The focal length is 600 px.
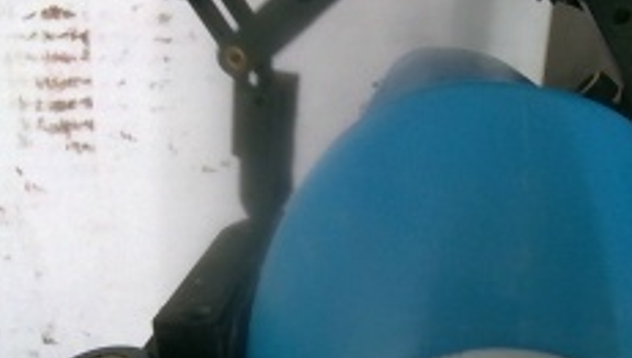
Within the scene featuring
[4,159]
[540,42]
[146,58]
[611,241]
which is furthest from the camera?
[4,159]

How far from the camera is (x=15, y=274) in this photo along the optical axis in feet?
1.155

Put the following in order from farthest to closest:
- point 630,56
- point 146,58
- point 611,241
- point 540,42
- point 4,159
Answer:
point 4,159, point 146,58, point 540,42, point 630,56, point 611,241

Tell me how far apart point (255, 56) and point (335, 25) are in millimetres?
150

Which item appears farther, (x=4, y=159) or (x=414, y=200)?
(x=4, y=159)

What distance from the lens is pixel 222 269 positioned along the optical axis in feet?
0.292

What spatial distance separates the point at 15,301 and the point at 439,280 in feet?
1.150

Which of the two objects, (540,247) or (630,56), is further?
(630,56)

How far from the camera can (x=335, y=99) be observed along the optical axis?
0.299 meters

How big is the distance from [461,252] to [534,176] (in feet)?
0.041

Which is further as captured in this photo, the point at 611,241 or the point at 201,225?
the point at 201,225

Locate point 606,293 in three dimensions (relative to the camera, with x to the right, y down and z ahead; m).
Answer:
(0.032, 0.013, 0.061)

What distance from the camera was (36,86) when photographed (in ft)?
1.068

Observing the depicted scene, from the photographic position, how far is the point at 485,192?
0.066m

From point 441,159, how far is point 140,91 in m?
0.271

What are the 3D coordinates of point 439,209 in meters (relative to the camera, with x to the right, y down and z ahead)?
(0.014, 0.003, 0.066)

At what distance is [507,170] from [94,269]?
31.5 centimetres

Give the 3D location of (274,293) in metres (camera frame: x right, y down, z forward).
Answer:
(-0.005, 0.014, 0.073)

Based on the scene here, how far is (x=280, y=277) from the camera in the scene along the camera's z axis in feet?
0.239

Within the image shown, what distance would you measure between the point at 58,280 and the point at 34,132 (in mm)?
83

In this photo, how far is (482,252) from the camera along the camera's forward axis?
0.064m

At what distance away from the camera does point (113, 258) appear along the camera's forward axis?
1.114 feet

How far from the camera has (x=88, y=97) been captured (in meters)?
0.322
